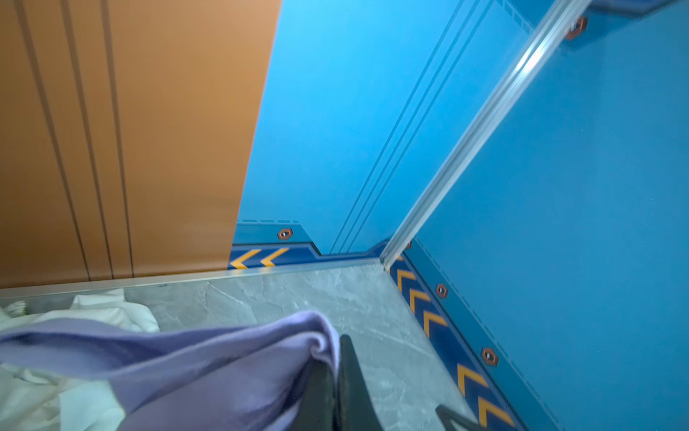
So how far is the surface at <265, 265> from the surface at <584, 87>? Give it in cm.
89.4
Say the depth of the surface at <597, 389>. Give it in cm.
51.1
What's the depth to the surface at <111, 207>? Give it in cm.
45.0
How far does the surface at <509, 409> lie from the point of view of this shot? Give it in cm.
63.1
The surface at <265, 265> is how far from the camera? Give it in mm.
731
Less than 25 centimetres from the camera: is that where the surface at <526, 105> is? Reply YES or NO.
NO.
